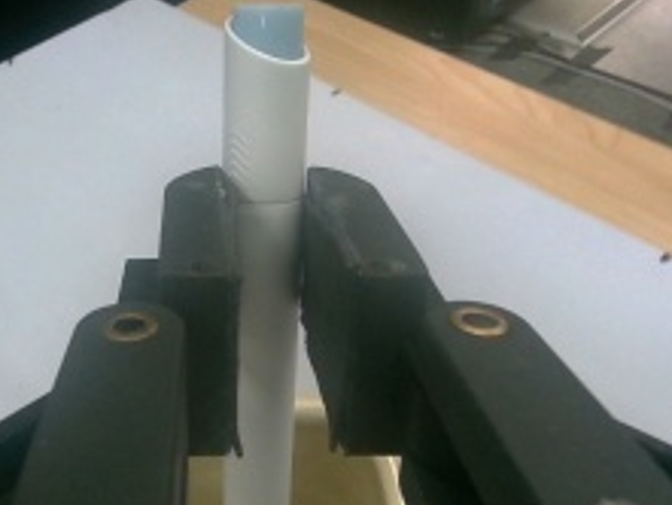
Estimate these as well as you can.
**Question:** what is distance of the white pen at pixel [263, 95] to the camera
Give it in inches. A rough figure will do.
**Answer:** It's roughly 4 inches from the lens.

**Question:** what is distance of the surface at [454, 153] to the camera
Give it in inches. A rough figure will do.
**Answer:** It's roughly 15 inches from the lens.

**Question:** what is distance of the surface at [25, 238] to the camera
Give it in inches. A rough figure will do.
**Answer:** It's roughly 13 inches from the lens.

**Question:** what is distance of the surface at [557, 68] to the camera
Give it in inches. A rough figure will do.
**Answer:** It's roughly 68 inches from the lens.

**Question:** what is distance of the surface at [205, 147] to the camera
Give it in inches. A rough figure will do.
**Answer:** It's roughly 15 inches from the lens.

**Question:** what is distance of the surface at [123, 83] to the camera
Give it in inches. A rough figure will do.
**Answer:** It's roughly 17 inches from the lens.

